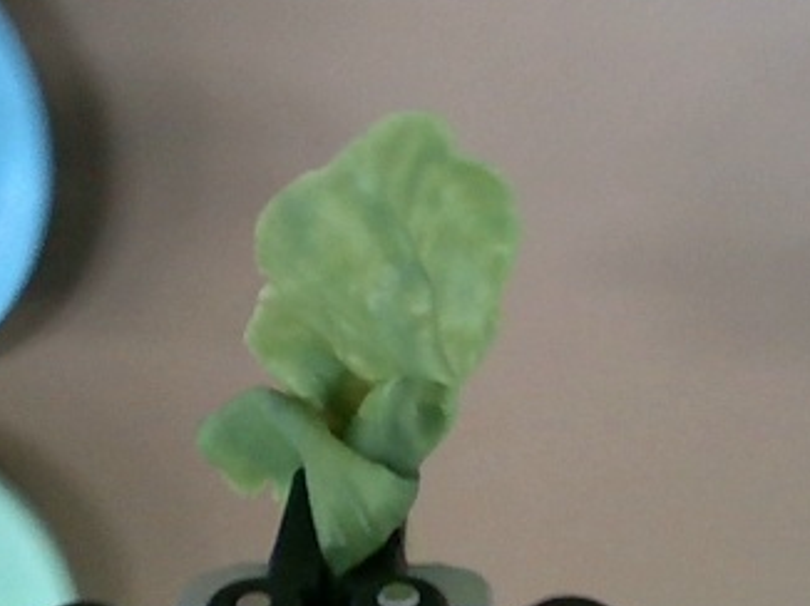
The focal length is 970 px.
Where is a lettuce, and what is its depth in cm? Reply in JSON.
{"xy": [388, 247], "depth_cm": 15.1}
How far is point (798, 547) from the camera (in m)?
0.402
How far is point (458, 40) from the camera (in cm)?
34.3
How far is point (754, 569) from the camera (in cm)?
40.5
